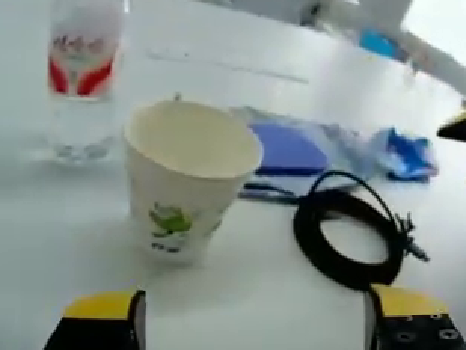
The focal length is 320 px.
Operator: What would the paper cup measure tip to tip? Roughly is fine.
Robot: 86 mm.
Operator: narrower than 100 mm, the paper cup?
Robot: Yep.
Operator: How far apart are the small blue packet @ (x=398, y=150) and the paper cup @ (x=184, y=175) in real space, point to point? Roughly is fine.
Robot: 378 mm.
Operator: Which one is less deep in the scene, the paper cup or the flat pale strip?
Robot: The paper cup.
